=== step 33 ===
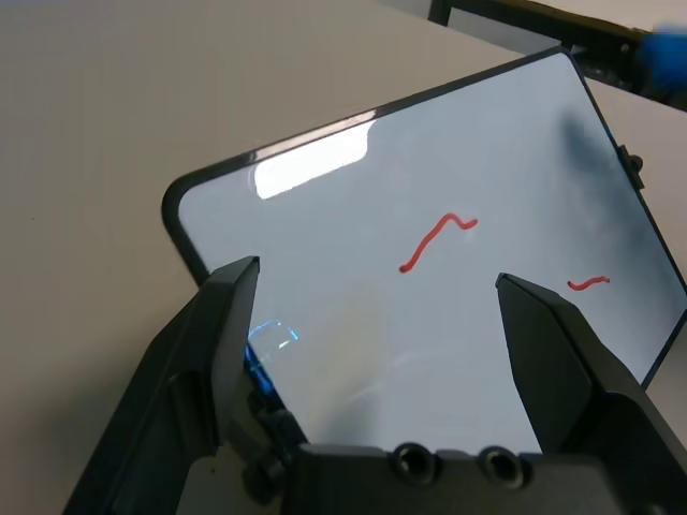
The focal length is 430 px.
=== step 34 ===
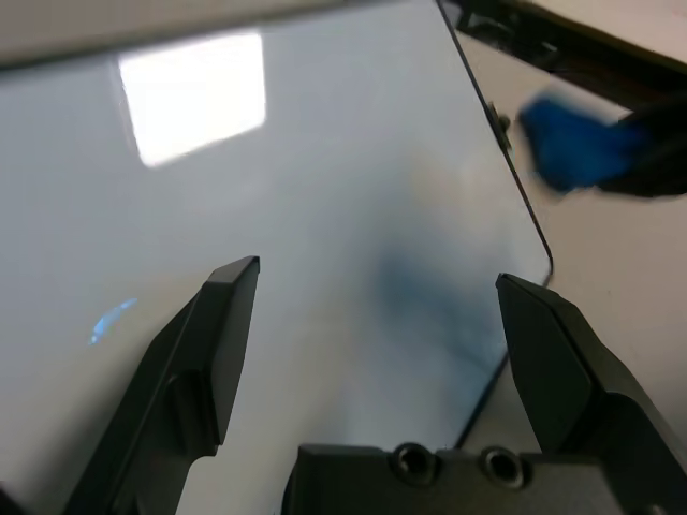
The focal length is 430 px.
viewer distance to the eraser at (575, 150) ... 15.6 cm
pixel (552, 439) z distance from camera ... 9.0 cm
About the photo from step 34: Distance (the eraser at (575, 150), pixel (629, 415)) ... 11.1 cm
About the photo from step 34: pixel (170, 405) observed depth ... 7.6 cm
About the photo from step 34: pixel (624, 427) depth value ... 7.7 cm
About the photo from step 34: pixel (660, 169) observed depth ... 16.5 cm
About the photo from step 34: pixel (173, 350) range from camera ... 8.1 cm
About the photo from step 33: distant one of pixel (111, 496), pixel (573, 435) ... pixel (573, 435)
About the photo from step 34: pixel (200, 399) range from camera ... 8.2 cm
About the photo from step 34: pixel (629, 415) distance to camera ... 7.6 cm
